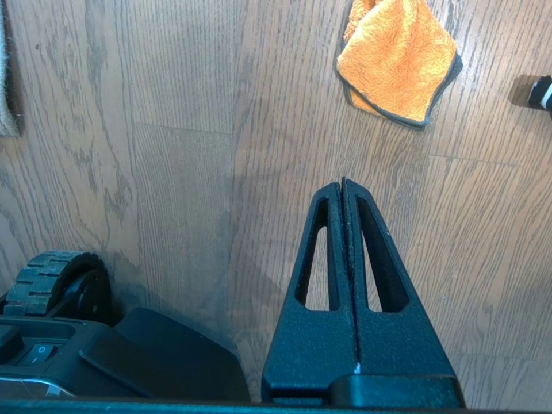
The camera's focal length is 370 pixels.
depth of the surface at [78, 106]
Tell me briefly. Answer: Somewhere near 48.3 centimetres.
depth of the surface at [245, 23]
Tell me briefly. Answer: Somewhere near 42.5 centimetres.
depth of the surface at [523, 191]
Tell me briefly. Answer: Somewhere near 45.3 centimetres.
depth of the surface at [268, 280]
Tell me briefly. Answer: Somewhere near 54.1 centimetres.
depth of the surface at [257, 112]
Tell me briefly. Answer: Somewhere near 45.9 centimetres.
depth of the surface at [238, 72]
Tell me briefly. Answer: Somewhere near 44.5 centimetres.
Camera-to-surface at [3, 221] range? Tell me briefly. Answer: 55.7 centimetres or so.
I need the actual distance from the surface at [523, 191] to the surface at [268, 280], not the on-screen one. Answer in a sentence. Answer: It comes to 36.5 centimetres.
